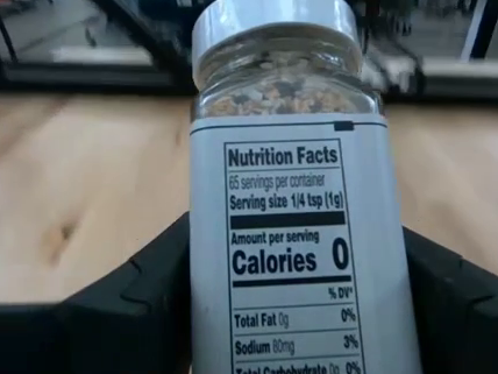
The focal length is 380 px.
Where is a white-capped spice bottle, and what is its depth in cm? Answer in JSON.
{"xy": [303, 308], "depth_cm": 6.7}
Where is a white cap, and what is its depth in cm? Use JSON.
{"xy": [275, 2], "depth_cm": 8.3}
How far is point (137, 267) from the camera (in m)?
0.07
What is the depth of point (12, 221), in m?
0.22
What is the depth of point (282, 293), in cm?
6.8
